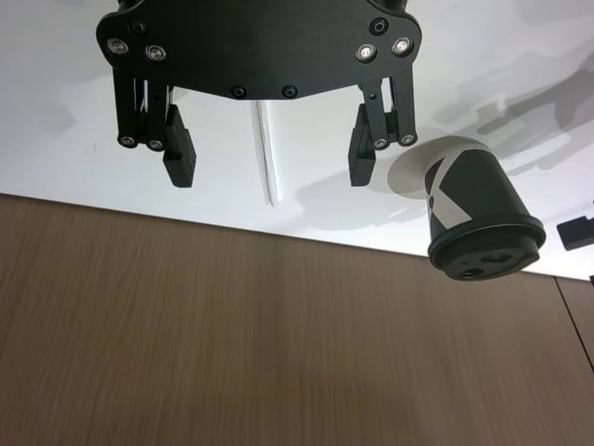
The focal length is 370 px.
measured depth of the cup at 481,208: 28cm.
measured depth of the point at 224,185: 38cm.
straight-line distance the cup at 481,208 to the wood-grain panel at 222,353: 28cm.
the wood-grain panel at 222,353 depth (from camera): 37cm.
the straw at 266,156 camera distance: 34cm.
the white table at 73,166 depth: 35cm.
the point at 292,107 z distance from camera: 30cm.
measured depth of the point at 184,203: 40cm.
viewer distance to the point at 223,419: 34cm.
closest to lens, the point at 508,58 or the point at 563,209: The point at 508,58.
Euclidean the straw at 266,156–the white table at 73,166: 19cm.
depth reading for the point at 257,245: 44cm.
